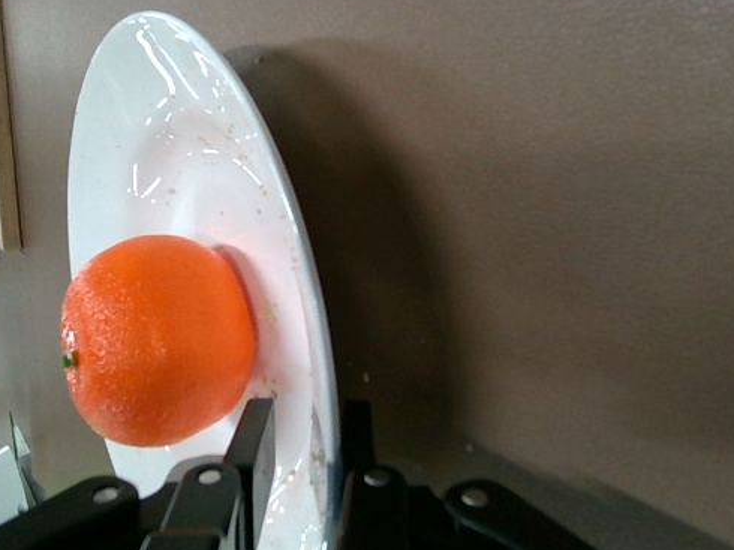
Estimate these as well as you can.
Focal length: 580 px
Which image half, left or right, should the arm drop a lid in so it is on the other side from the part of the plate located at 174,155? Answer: Right
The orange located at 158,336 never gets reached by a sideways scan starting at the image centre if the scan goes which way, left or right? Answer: Right
